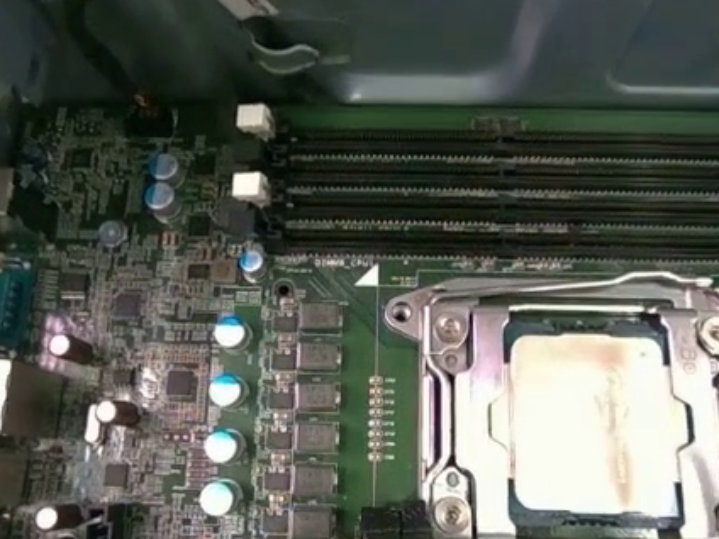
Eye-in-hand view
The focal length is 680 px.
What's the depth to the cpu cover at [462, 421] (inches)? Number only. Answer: 6.6
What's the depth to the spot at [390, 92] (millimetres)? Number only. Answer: 200
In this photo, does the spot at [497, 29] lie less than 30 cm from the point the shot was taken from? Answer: yes
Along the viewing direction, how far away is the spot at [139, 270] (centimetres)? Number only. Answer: 18.7
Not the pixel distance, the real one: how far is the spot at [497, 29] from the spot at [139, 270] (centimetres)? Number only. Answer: 11.5
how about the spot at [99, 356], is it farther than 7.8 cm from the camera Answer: yes
